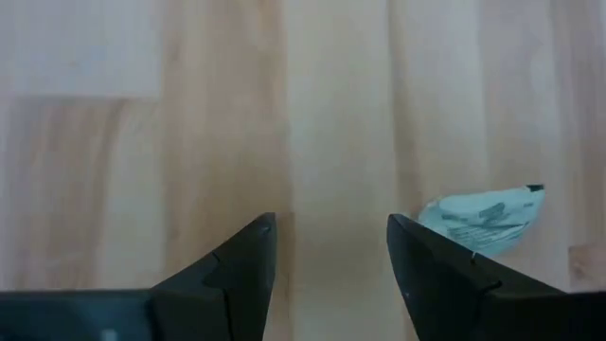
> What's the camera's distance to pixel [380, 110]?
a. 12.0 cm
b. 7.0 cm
a
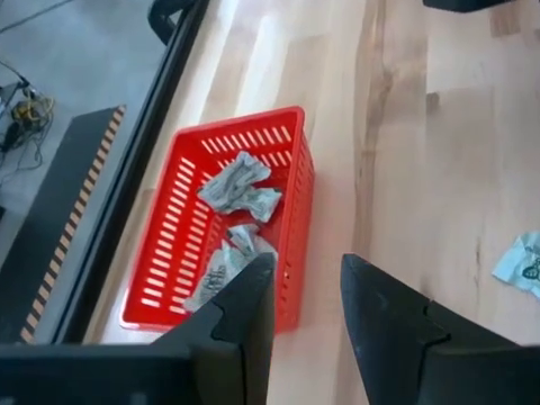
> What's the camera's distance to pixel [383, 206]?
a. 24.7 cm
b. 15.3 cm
a
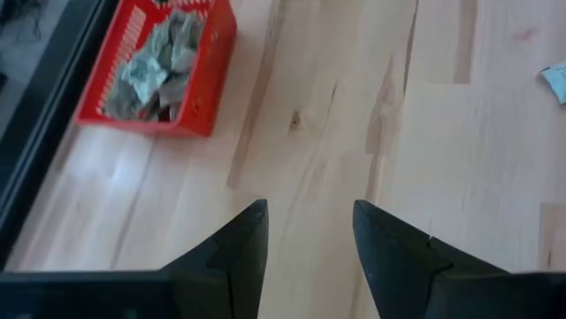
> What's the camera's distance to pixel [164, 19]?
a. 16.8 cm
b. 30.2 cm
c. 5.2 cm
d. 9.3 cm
b
